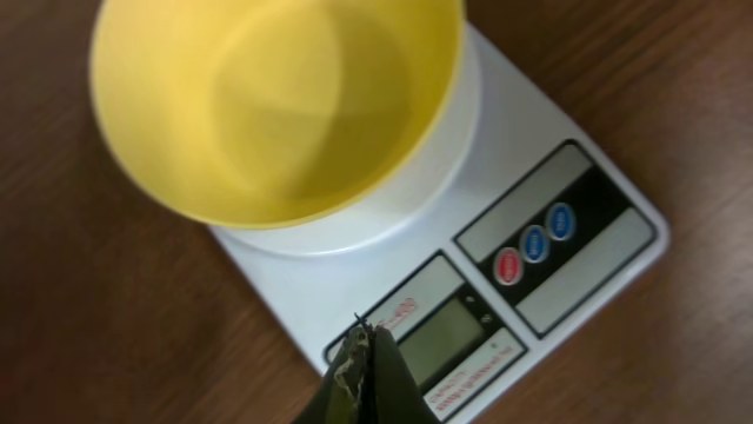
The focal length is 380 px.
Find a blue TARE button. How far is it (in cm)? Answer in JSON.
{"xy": [534, 240], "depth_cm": 15.9}
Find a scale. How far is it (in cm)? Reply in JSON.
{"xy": [482, 254], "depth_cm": 16.0}
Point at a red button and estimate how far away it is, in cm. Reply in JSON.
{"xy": [508, 264], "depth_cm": 15.9}
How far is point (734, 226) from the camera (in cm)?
16.8
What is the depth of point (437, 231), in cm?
16.2
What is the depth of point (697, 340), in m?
0.163
